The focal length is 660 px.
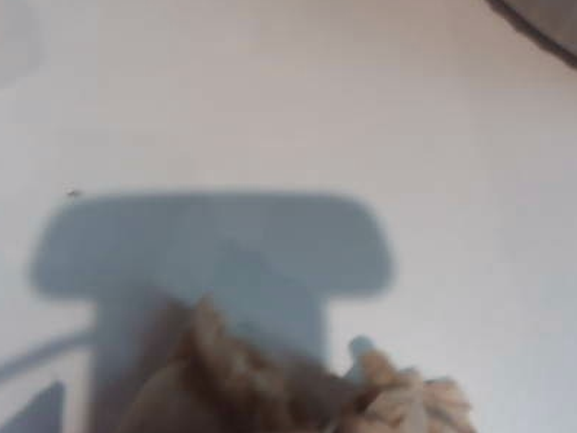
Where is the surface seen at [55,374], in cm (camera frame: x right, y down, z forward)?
(-5.3, 3.6, 15.1)

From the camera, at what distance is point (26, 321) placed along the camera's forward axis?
0.510 ft

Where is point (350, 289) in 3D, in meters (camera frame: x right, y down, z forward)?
(0.015, 0.017, 0.154)

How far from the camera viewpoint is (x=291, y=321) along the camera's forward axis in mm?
153

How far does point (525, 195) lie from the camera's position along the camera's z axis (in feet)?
0.522

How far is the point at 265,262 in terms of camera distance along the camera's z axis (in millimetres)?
157

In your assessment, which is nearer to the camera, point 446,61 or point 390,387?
point 390,387

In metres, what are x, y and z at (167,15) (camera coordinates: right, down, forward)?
(-0.033, -0.054, 0.179)

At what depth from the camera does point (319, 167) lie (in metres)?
0.164

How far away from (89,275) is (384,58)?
0.092m

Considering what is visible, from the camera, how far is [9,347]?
0.504 ft

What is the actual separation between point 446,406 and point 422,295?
26mm

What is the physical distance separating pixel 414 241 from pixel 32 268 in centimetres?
9.2

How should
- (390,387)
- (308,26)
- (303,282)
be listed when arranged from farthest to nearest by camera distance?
(308,26), (303,282), (390,387)

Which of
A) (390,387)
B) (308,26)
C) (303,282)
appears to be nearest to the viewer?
(390,387)

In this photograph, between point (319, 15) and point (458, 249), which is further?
point (319, 15)

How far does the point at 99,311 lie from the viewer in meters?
0.155

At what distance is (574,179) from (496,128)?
0.022 m

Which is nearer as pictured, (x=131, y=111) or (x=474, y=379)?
(x=474, y=379)

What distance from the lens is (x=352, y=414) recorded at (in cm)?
11.6

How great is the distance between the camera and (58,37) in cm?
17.8

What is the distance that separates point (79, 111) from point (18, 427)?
78 mm

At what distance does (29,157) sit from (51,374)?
0.055 m
